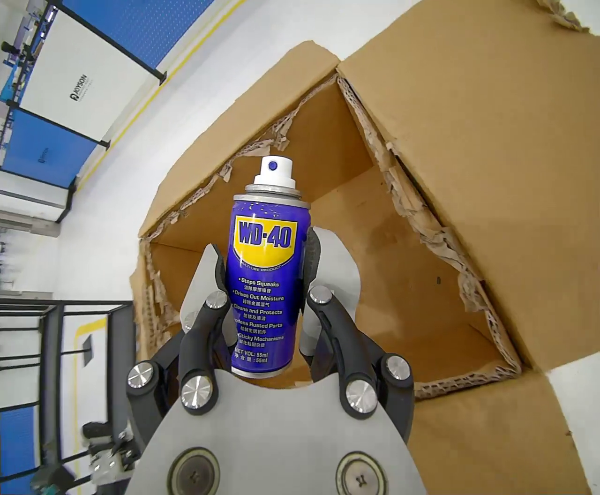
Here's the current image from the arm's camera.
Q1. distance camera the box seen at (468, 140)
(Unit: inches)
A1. 4.5

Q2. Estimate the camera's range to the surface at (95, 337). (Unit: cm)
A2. 226.5

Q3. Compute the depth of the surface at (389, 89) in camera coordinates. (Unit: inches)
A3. 5.7

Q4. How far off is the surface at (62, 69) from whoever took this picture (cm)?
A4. 212.0

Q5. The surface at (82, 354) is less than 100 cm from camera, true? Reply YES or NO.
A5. NO

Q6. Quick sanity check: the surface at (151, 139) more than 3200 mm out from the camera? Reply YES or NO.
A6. NO

